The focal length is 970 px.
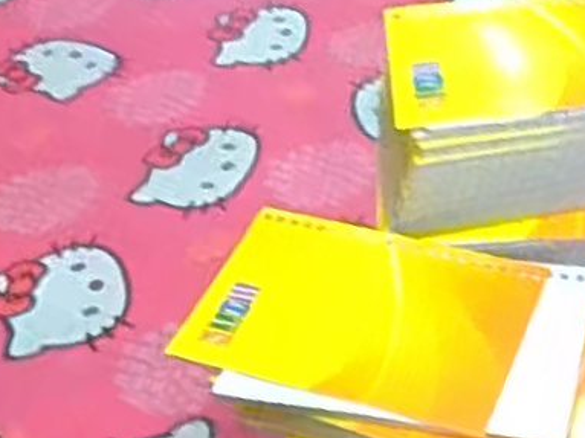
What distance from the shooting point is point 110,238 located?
0.620 metres

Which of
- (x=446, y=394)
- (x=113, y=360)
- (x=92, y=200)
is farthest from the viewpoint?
(x=92, y=200)

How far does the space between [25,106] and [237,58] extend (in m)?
0.147

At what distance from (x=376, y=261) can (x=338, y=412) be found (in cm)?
6.9

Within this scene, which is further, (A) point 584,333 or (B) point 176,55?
(B) point 176,55

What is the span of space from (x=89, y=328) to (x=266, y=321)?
0.202 m

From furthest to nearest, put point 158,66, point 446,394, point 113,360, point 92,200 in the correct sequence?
point 158,66
point 92,200
point 113,360
point 446,394

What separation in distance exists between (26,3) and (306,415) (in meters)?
0.585

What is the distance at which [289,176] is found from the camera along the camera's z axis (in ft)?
2.077

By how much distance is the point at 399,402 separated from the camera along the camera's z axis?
0.356 meters

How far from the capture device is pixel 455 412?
34.6 centimetres

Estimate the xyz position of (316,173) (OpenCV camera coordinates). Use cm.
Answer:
(1.7, -2.9, 63.2)

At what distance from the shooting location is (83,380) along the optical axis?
54.1 centimetres

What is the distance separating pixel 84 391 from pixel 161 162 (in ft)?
0.598

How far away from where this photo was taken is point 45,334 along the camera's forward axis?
0.568 meters

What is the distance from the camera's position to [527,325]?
362 mm

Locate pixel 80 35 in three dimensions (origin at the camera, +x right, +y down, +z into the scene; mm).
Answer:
(-155, -139, 804)

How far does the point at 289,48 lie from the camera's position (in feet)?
2.444

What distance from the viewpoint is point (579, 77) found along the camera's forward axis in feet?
1.235

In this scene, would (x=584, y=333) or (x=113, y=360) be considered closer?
(x=584, y=333)

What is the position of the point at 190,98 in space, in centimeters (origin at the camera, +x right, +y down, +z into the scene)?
(-6.7, -8.3, 71.4)

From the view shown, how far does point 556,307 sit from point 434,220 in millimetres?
65
